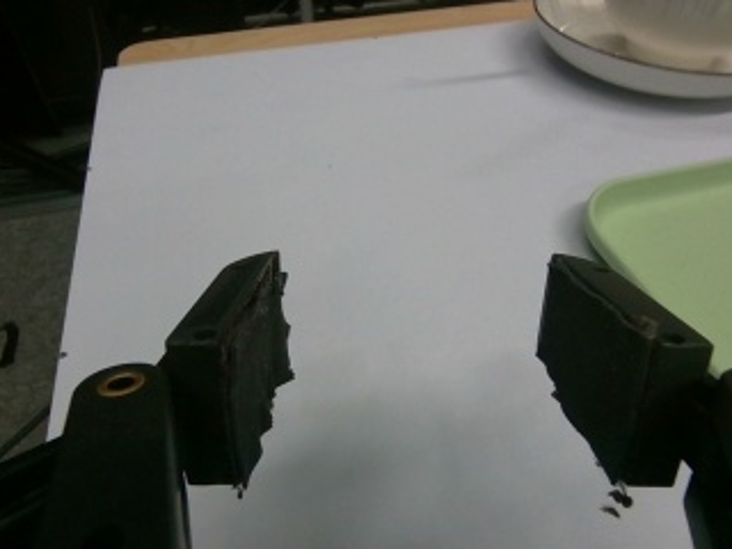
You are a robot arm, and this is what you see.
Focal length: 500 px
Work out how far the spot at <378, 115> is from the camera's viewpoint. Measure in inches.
11.4 in
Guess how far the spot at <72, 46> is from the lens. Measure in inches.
45.3 in
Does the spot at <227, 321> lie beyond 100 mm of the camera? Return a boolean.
false
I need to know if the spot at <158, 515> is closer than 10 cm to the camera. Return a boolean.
true
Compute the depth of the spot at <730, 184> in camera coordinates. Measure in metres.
0.238 m
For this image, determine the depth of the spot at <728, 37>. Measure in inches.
11.3 in
